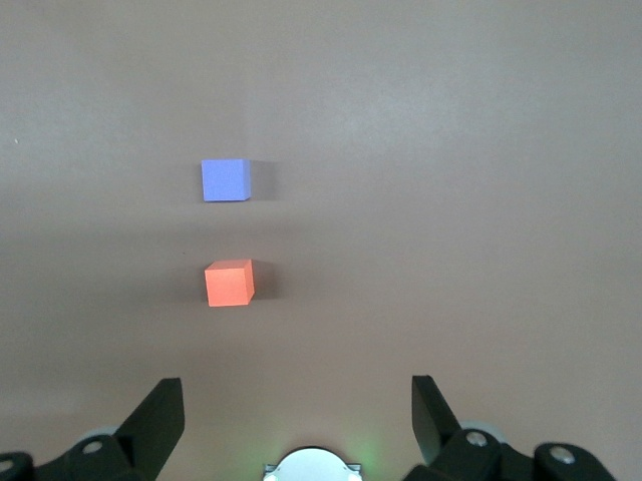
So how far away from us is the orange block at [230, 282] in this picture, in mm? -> It's 604 millimetres away.
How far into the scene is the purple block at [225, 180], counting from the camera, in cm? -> That's 57.5 centimetres.
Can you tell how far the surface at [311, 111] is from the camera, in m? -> About 0.610 metres from the camera.
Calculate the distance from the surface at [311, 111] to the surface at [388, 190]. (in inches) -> Around 6.9 inches, point to point.
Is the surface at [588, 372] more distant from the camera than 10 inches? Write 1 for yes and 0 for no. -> 1
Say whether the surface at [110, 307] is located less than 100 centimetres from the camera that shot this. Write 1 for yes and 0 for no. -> 1
